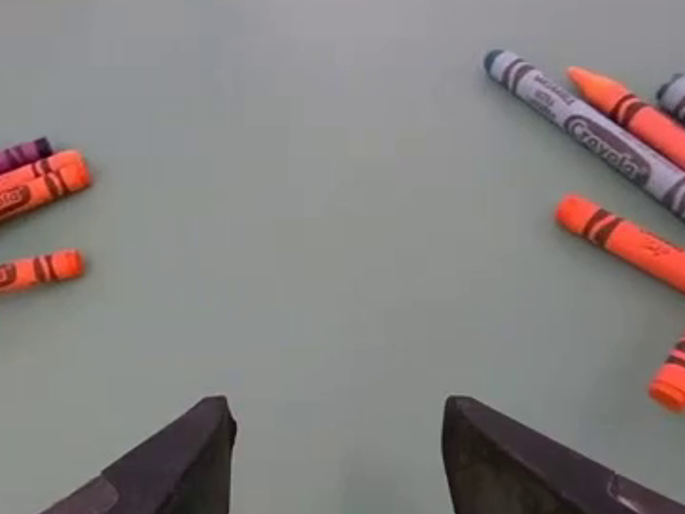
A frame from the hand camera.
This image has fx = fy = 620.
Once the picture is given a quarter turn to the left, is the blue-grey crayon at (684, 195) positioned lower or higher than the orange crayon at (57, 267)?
higher
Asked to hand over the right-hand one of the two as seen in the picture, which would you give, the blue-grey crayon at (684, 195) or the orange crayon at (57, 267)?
the blue-grey crayon
